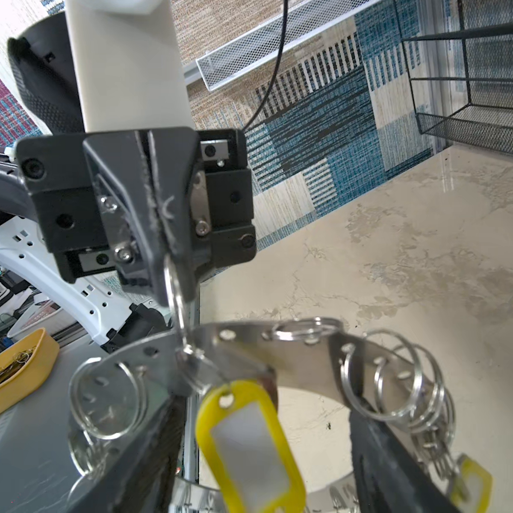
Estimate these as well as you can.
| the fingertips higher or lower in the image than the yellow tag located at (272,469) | higher |
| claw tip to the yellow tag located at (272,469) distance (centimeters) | 2.5 |
